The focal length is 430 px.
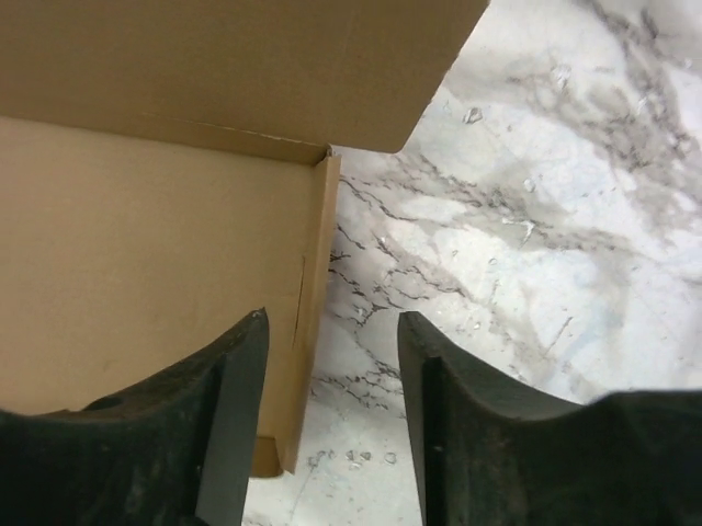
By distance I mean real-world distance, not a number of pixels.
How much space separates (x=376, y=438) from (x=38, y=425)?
181 mm

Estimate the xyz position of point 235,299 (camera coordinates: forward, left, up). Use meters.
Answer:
(0.196, 0.053, -0.016)

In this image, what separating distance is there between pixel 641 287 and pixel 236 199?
19.5 cm

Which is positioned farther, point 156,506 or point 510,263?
point 510,263

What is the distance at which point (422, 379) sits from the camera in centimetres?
11.2

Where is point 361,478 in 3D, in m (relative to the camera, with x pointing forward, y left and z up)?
(0.206, -0.004, -0.103)

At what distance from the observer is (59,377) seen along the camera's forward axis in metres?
0.193

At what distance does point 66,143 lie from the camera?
18.7cm

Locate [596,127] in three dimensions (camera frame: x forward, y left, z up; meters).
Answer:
(0.201, -0.114, 0.064)

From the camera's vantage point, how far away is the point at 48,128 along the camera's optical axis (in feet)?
0.609

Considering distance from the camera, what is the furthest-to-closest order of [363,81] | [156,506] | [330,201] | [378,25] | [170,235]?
1. [170,235]
2. [330,201]
3. [363,81]
4. [378,25]
5. [156,506]

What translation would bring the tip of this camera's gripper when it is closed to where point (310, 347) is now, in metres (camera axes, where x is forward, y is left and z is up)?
(0.024, 0.010, -0.015)

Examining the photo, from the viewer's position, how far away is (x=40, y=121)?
0.602 feet

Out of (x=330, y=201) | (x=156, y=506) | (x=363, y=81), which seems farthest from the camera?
(x=330, y=201)

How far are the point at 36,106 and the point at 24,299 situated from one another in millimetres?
84

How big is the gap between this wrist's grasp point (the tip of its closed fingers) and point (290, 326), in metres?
0.054

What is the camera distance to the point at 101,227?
191 millimetres

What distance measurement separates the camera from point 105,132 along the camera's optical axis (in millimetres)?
186

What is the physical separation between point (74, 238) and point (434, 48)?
172mm

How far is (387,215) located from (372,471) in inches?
4.83

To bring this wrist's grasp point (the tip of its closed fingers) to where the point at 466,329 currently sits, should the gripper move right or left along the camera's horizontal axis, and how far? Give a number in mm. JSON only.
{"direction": "right", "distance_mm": 60}

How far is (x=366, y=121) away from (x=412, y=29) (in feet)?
0.146

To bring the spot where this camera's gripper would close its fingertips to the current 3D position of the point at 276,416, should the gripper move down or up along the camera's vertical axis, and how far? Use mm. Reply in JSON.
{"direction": "down", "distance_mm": 50}

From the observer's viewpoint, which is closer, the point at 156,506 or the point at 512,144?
the point at 156,506

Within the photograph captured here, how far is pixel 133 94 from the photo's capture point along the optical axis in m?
0.149

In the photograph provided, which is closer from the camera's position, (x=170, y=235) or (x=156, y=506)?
(x=156, y=506)

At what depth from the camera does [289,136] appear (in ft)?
0.541
